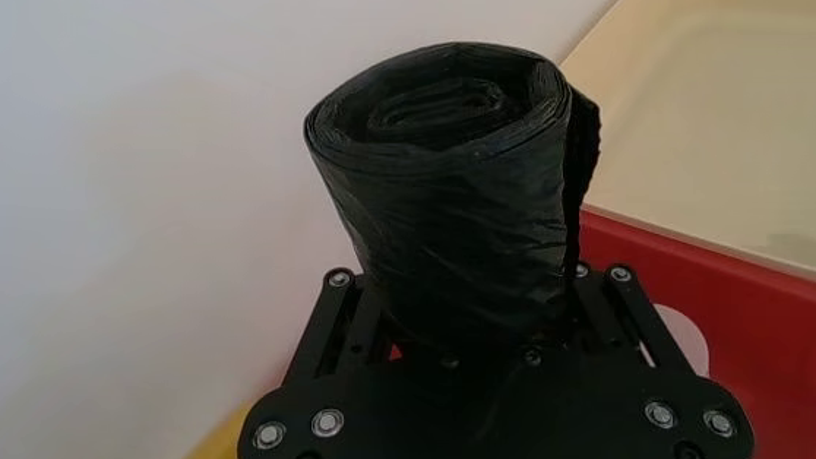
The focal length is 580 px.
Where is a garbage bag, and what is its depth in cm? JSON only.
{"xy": [493, 199], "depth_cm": 9.7}
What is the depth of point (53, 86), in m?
0.198
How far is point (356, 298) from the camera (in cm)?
14.6
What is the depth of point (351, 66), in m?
0.302
